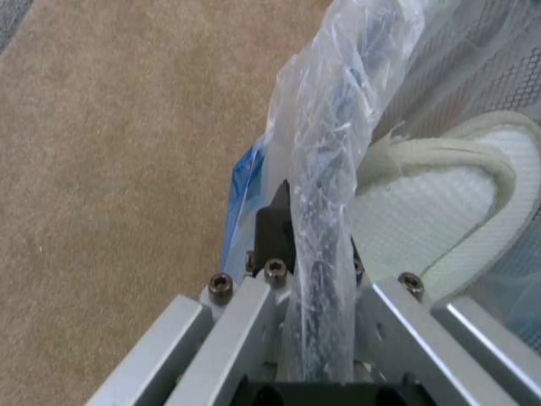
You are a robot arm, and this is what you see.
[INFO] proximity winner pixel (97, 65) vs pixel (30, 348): pixel (30, 348)
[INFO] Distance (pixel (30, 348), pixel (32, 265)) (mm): 80
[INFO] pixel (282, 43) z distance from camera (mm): 614
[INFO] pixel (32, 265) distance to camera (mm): 366
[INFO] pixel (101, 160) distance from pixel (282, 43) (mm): 410
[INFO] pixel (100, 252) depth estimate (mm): 393
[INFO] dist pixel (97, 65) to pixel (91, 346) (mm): 349
